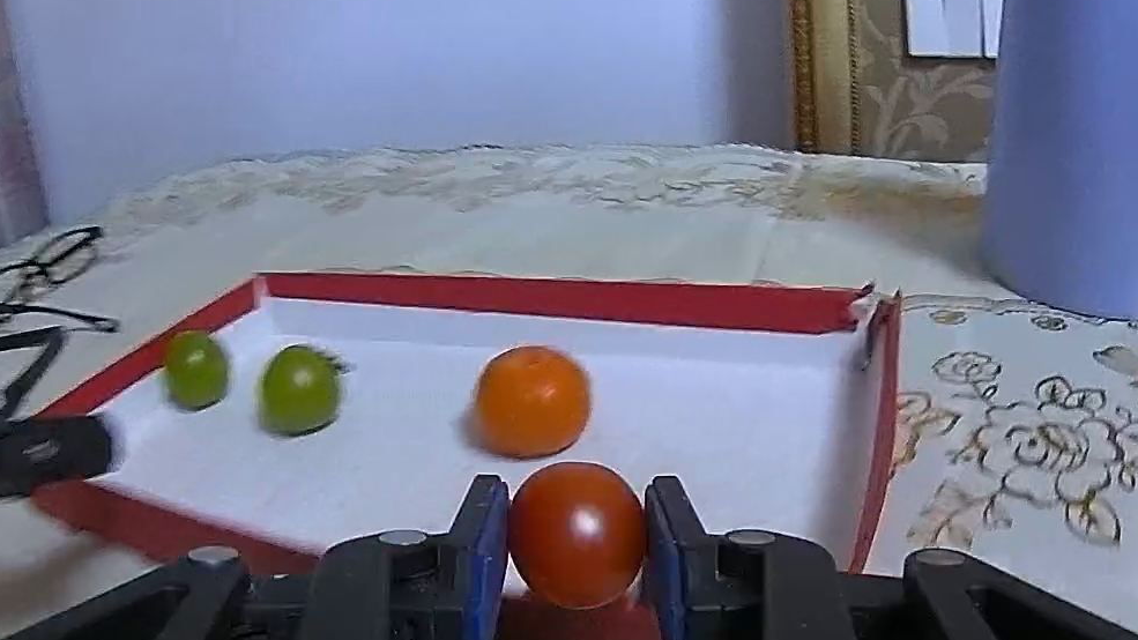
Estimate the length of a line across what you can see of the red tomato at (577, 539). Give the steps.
Actual span ≈ 2.3 cm
Opposite edges: (577, 462), (577, 610)
Span in the image = 610 - 462 = 148 px
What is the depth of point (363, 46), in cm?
109.0
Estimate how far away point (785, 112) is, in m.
1.023
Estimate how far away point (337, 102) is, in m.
1.125
